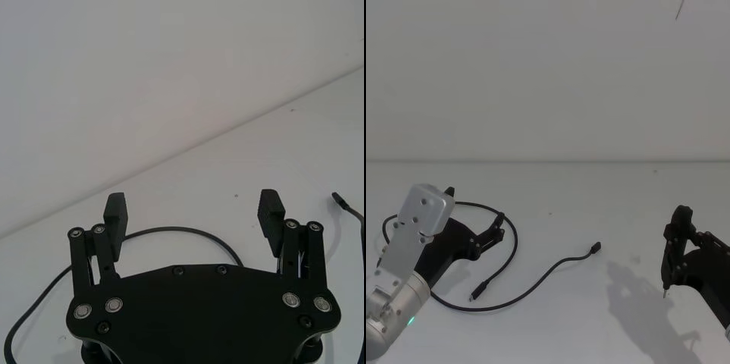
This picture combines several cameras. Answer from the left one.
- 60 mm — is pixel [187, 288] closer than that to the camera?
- no
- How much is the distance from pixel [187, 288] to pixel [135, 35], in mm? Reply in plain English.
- ~410 mm
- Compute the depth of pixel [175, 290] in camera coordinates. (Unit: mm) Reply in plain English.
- Maybe 103 mm.
